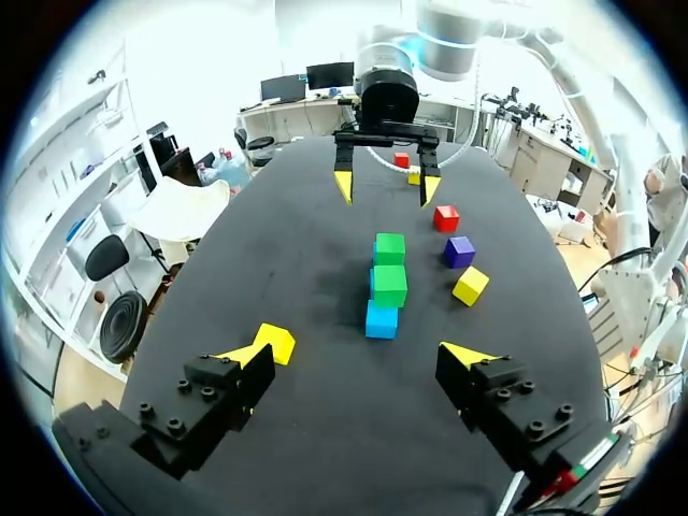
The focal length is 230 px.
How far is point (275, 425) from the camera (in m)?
0.170
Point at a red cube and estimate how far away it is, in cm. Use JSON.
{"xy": [447, 217], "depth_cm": 32.4}
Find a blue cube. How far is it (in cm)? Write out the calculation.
Pixel: (381, 319)
Endpoints: (367, 318), (397, 322)
Size in pixels = √((397 - 367)² + (322 - 318)²) = 30 px
True size ≈ 3.0 cm
Depth = focal length · true size / size in pixels = 230 · 3.0 / 30 = 23.0 cm
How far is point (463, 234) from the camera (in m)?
0.339
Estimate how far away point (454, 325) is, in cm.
23.6
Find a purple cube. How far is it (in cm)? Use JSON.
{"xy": [459, 253], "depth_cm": 27.1}
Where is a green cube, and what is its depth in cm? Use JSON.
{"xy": [390, 287], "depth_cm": 20.6}
